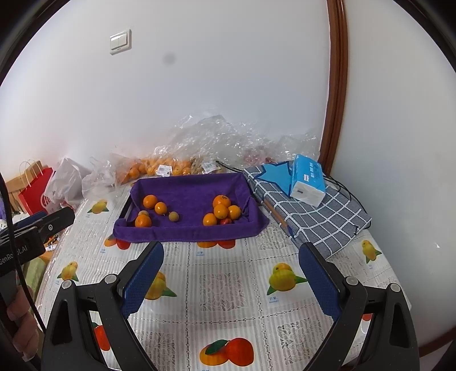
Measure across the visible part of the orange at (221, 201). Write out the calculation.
Physical span ~ 4.1 cm
Edge pixels: (213, 201), (230, 201)
Span in pixels = 230 - 213 = 17 px
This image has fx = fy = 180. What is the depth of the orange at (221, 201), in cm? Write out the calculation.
Depth = focal length * physical span / span in pixels = 180 * 4.1 / 17 = 43.4 cm
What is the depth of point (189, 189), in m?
0.505
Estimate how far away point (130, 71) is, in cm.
42.6
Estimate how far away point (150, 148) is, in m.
0.603
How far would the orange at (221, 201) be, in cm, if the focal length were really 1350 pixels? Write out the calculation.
Depth = focal length * physical span / span in pixels = 1350 * 4.1 / 17 = 325.6 cm
